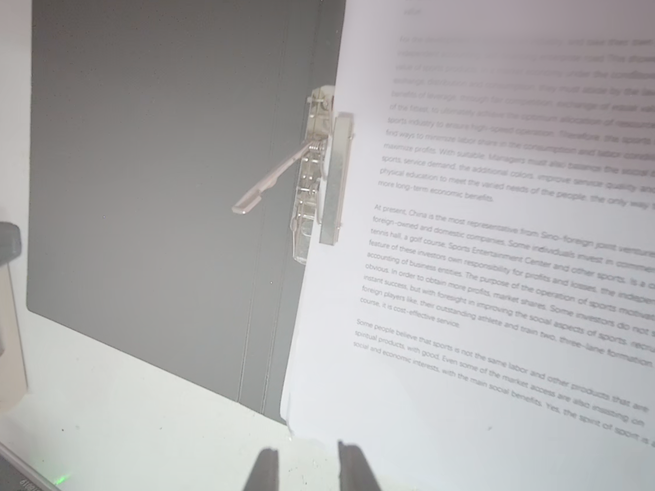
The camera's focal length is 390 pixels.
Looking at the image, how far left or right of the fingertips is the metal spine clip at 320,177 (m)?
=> It's 0.012m right.
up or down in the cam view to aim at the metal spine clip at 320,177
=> It has to go up to point at the metal spine clip at 320,177.
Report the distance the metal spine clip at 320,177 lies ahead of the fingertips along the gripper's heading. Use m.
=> About 0.163m along the axis.
